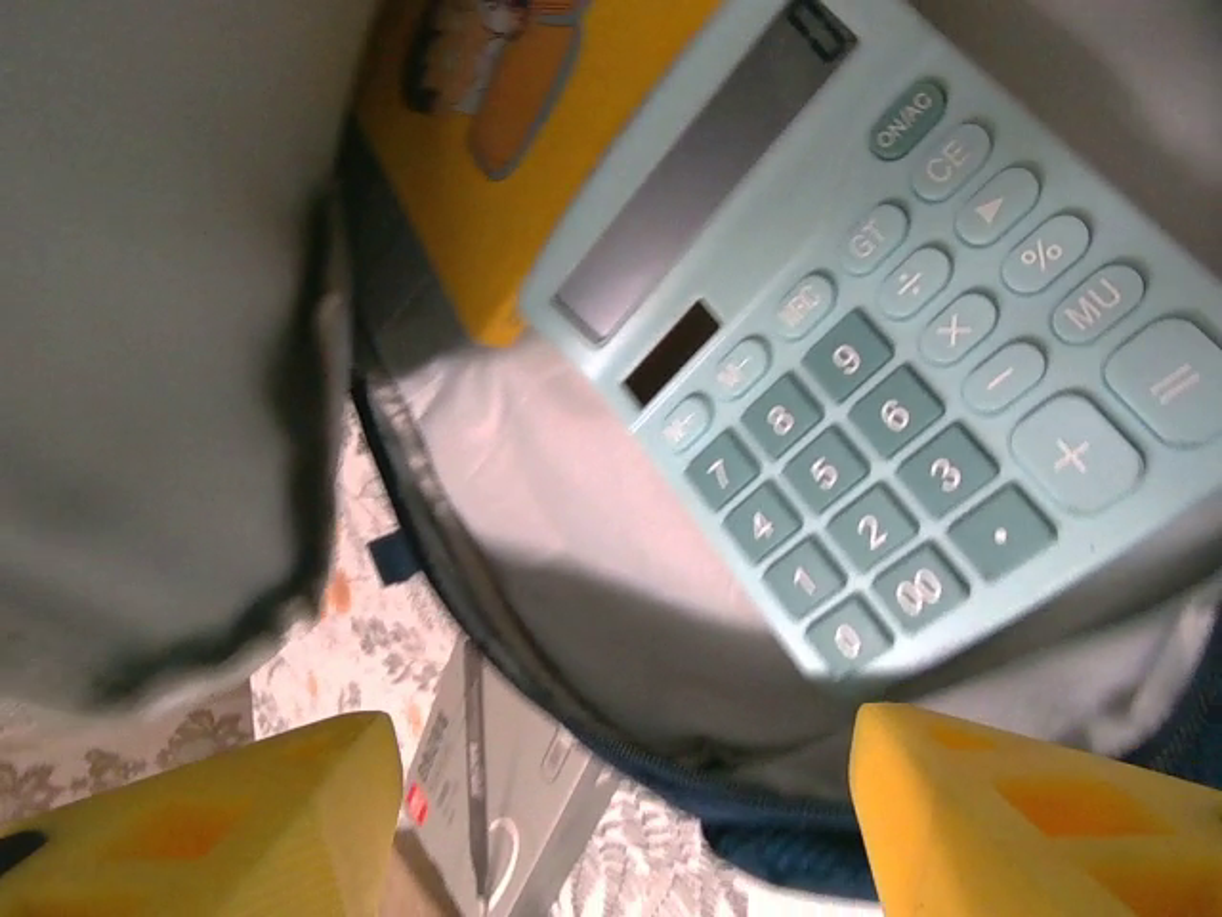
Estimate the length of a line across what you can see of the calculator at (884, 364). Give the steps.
Real span ~ 16.3 cm
Endpoints: (625, 132), (1148, 599)
Span in the image = sqrt((1148 - 625)**2 + (599 - 132)**2) = 701 px
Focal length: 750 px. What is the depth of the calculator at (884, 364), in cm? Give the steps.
Depth = focal length * real span / span in the image = 750 * 16.3 / 701 = 17.4 cm
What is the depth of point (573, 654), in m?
0.259
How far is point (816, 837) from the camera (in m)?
0.170
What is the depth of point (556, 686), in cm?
25.0
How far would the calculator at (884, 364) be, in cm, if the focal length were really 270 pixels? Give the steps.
Depth = focal length * real span / span in the image = 270 * 16.3 / 701 = 6.3 cm
